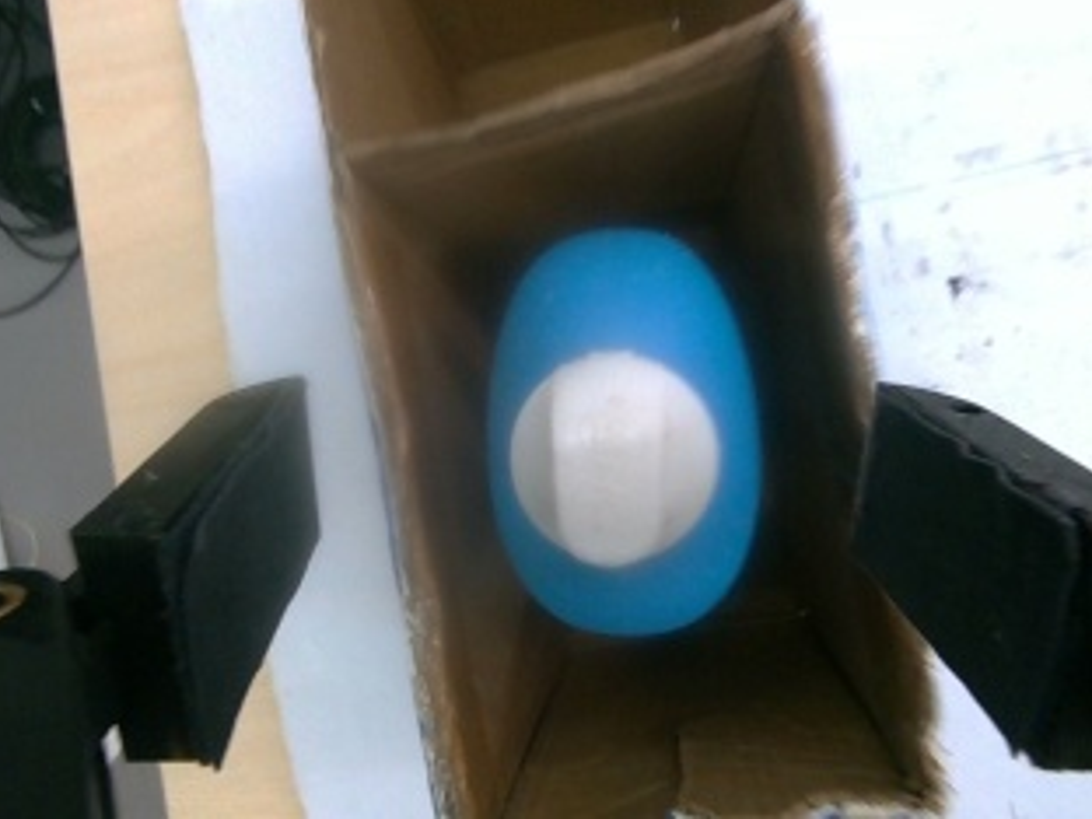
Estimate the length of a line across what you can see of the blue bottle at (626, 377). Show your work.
True size ≈ 8.2 cm
Edges: (626, 229), (626, 635)
Size in pixels = 635 − 229 = 406 px
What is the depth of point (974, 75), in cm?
29.0
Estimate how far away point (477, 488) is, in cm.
20.4
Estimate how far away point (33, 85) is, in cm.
109.4
